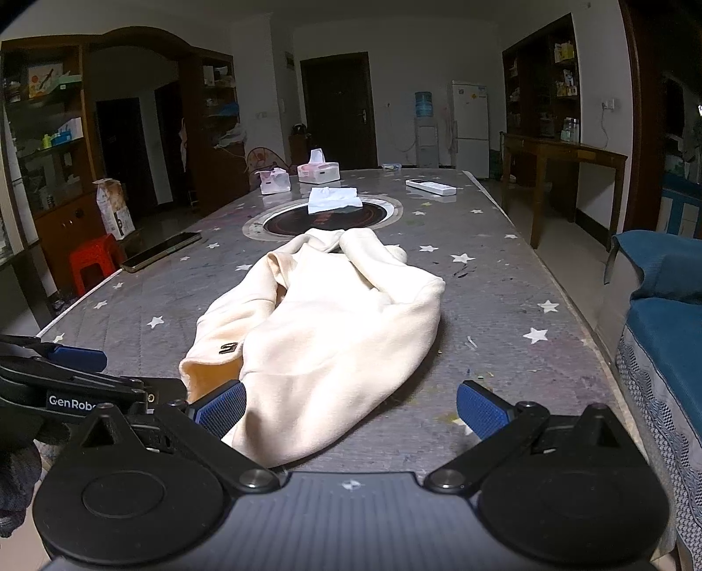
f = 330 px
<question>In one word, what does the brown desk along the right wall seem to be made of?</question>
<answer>Wood</answer>
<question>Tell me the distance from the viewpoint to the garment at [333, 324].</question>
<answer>~21.4 cm</answer>
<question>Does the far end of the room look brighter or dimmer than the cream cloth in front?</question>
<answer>Dimmer than the cloth</answer>
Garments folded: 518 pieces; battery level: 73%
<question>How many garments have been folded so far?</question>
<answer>518 pieces</answer>
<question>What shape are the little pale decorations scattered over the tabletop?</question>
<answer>They are shaped like five-pointed stars.</answer>
